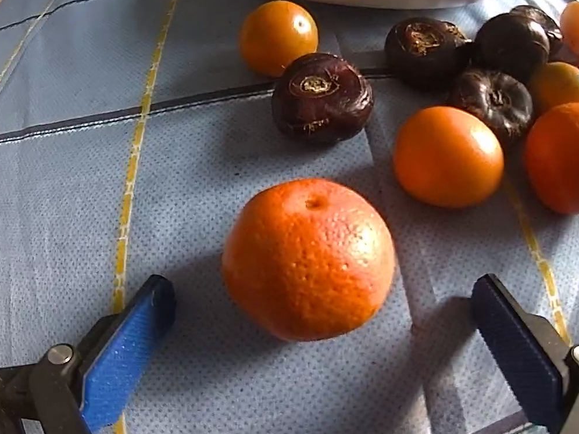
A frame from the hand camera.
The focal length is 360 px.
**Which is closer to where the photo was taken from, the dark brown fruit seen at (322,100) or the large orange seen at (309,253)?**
the large orange

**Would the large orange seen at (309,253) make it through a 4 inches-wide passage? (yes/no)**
yes

